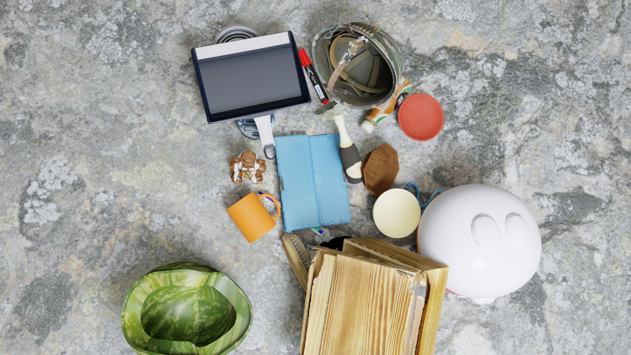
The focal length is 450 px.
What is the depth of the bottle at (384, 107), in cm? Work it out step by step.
Opposite edges: (410, 81), (363, 131)
Actual size parallel to the image plane: about 17.0 cm
Size in the image = sqrt((410 - 363)^2 + (131 - 81)^2) = 69 px
Distance from the camera = focal length * actual size / size in the image = 450 * 17.0 / 69 = 110.9 cm
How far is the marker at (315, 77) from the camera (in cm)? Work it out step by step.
Opposite edges: (299, 49), (326, 104)
Actual size parallel to the image plane: about 15.0 cm
Size in the image = sqrt((326 - 299)^2 + (104 - 49)^2) = 61 px
Distance from the camera = focal length * actual size / size in the image = 450 * 15.0 / 61 = 110.7 cm
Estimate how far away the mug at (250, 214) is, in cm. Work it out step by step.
Opposite edges: (238, 228), (276, 200)
Actual size parallel to the image plane: about 11.2 cm
Size in the image = sqrt((276 - 238)^2 + (228 - 200)^2) = 47 px
Distance from the camera = focal length * actual size / size in the image = 450 * 11.2 / 47 = 107.2 cm
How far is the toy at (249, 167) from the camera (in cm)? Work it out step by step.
Opposite edges: (229, 166), (266, 166)
Actual size parallel to the image plane: about 8.5 cm
Size in the image = 266 - 229 = 37 px
Distance from the camera = focal length * actual size / size in the image = 450 * 8.5 / 37 = 103.4 cm
